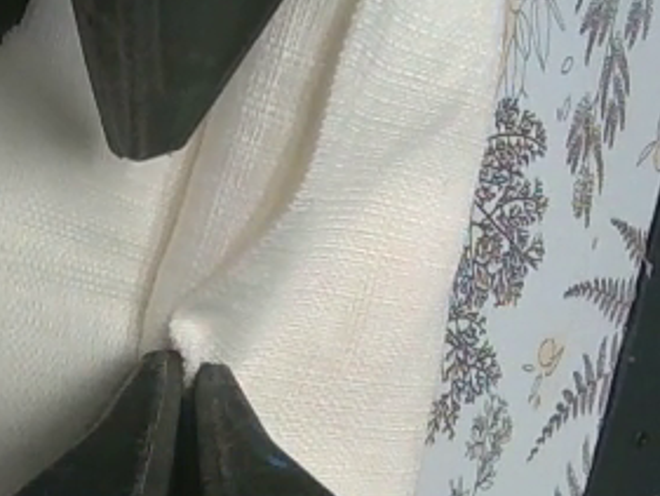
Input: The point at column 391, row 172 farther than the point at column 31, row 367 by? I need it in cm.
Output: 4.0 cm.
Input: Please tell me whether the point at column 182, row 264 or the point at column 384, row 464 is farther from the camera.
Output: The point at column 384, row 464.
Input: In terms of depth, which comes first from the camera: the point at column 402, row 66 or the point at column 95, row 161?
Output: The point at column 95, row 161.
Input: how far between the point at column 153, row 403 and the point at column 95, row 161
I need it in cm.
Output: 4.1 cm.
Input: Between the point at column 391, row 172 and the point at column 182, row 264, what's the distance? I need it in cm.
Output: 4.4 cm.
Input: Range to the point at column 153, row 403? I need it in cm.
Output: 11.6 cm.
Input: How far would I have to move to get from the point at column 402, row 66 to the point at column 31, row 367 in a straight line? I need it in cm.
Output: 8.4 cm.
